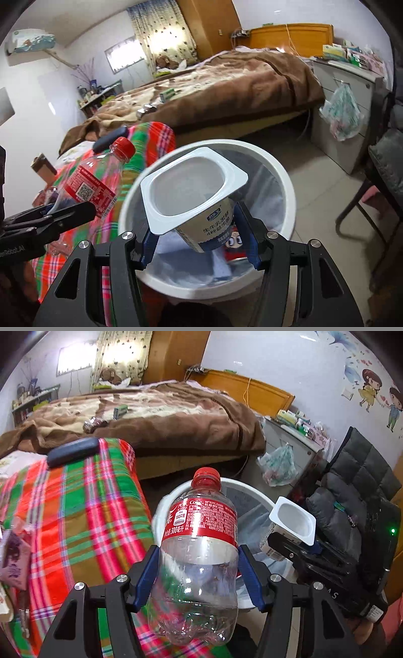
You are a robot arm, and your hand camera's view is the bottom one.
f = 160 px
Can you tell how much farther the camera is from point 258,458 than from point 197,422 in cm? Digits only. 25.1
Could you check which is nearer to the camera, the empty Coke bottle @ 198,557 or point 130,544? empty Coke bottle @ 198,557
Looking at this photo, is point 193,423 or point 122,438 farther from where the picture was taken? point 193,423
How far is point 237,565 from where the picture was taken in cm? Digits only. 10.5
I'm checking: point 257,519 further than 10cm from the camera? yep
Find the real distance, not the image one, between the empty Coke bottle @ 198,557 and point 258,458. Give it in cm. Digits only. 96.7
